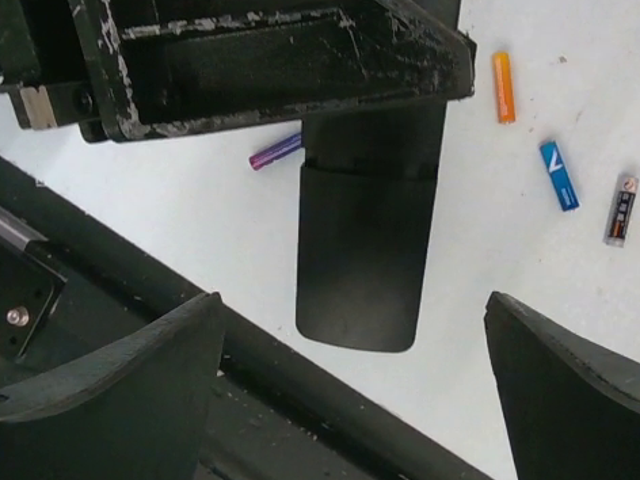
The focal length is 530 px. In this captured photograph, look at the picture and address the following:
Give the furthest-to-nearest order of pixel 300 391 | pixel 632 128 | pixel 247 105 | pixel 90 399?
1. pixel 300 391
2. pixel 632 128
3. pixel 247 105
4. pixel 90 399

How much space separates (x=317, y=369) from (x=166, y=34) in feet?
0.89

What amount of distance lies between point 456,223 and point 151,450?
0.868 feet

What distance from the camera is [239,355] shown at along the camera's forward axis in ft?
1.23

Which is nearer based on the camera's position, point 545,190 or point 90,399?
point 90,399

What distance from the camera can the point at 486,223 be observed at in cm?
32.7

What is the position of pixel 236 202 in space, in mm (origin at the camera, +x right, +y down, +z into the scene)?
(-57, -25, 369)

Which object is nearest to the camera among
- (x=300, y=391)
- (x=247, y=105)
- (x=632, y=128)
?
(x=247, y=105)

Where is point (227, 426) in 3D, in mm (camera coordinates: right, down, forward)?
(-63, 128, 365)

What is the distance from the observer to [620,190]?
307mm

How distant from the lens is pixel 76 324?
0.39m

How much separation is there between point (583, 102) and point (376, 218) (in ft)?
0.78

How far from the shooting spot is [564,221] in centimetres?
31.5

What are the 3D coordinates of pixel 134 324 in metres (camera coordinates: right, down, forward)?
(-0.130, 0.060, 0.383)

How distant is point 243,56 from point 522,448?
0.11 m

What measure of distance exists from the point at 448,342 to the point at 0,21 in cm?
28.4

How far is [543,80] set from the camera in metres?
0.32

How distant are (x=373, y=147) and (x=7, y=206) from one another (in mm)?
382

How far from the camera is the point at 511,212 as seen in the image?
32.3 cm

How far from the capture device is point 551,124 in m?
0.32

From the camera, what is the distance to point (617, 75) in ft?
1.01

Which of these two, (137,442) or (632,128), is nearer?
(137,442)
